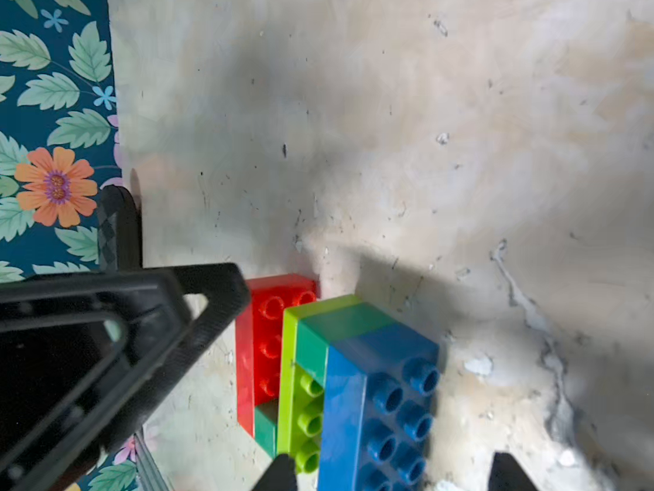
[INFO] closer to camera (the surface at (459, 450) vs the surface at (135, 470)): The surface at (459, 450).
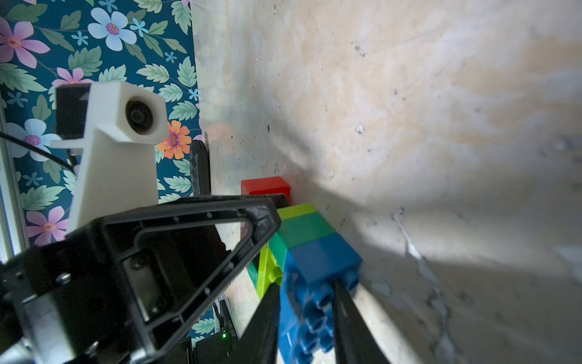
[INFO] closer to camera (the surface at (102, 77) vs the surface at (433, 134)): The surface at (433, 134).
